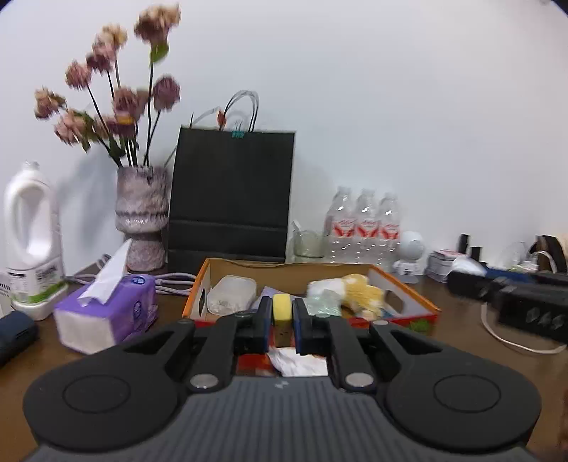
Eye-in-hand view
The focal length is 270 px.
camera to the flowers @ (117, 96) distance pls -> 369 mm
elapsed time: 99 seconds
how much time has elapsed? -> 99 seconds
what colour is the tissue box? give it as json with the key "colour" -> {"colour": "purple"}
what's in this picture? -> a brown tabletop against a pale wall, with an open box of assorted items, a vase of flowers, a black bag, a tissue box and some clear bottles, seen past a dark gripper.
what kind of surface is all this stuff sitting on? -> a brown tabletop
Any idea how far the counter @ (462, 338) is from the purple tissue pack @ (107, 313)? -> 524 mm
